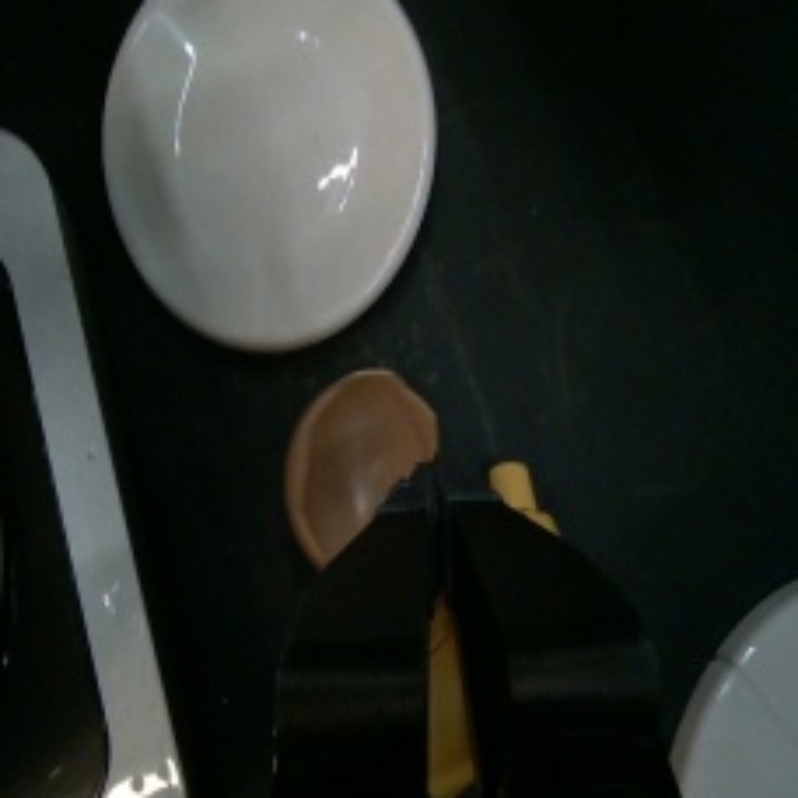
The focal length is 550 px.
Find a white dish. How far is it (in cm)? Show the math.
Location: (271, 148)
Opposite edges: (103, 162), (432, 162)
Size in pixels = 432 - 103 = 329 px
Real size ≈ 9.7 cm
Distance = focal length * real size / size in pixels = 550 * 9.7 / 329 = 16.2 cm
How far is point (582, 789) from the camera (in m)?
0.07
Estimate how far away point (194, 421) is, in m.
0.17
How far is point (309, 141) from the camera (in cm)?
16.8
